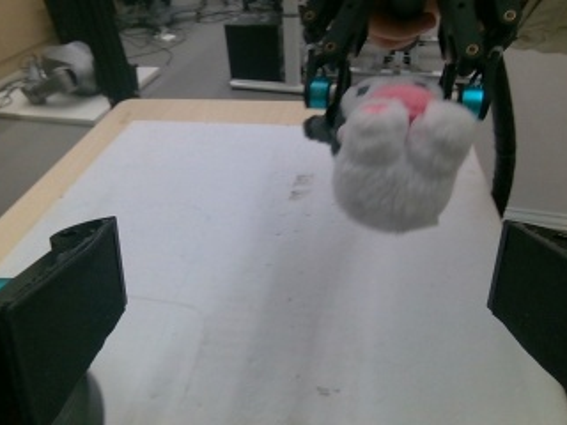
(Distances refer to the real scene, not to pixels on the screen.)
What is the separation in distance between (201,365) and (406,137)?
0.24 m

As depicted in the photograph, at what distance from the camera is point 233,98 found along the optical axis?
2.29m

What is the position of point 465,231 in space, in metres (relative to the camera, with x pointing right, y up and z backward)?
(0.184, -0.019, -0.398)

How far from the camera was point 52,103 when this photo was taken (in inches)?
87.17

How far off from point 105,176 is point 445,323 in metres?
0.43

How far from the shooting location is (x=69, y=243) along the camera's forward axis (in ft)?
0.25

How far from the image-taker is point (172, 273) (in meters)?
0.37

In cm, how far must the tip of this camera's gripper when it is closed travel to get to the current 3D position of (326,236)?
28.9

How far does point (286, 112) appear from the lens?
0.64 metres

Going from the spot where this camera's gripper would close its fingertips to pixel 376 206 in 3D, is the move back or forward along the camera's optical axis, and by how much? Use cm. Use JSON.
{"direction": "forward", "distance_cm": 3.2}

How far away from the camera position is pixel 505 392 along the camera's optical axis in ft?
0.91

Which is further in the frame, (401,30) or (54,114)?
(54,114)

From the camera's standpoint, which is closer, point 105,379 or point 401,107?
point 401,107

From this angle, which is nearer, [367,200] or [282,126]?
[367,200]

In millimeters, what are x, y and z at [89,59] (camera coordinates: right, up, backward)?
(-1124, 888, -2168)

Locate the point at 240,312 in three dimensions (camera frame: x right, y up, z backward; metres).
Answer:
(-0.038, -0.087, -0.334)

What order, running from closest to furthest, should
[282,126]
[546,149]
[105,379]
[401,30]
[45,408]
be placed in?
[45,408] < [401,30] < [105,379] < [282,126] < [546,149]

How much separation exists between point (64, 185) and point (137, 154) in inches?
4.22

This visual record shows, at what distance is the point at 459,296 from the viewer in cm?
33.9

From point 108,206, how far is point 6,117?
7.579 ft

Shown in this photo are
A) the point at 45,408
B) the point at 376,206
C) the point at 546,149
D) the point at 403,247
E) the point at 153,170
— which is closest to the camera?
the point at 45,408

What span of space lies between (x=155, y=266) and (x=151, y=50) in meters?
3.09

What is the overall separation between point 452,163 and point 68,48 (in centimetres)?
253.8

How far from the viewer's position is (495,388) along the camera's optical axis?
0.917ft

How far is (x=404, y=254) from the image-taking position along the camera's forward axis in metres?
0.38

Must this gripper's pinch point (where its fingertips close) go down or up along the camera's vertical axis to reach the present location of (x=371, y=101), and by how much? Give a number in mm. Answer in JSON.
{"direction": "up", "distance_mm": 53}

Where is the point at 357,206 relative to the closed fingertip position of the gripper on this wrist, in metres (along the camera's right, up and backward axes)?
(0.023, 0.010, -0.035)
